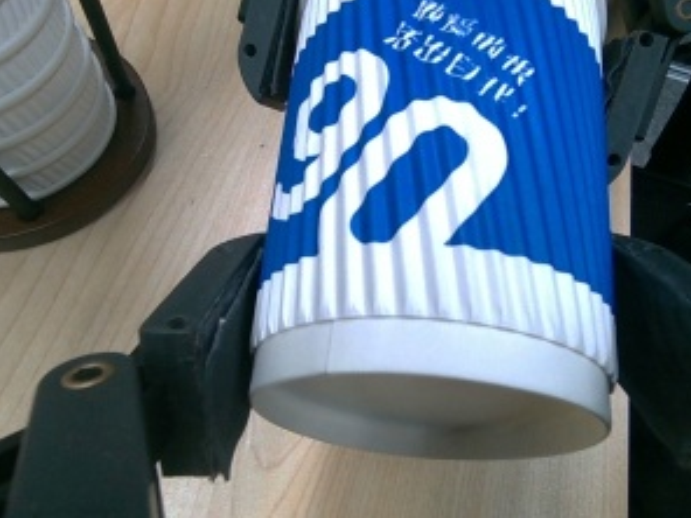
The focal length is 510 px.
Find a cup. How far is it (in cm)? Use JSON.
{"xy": [433, 192], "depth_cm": 6.3}
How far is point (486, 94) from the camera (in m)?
0.068
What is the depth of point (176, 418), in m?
0.066
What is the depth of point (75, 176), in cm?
19.3
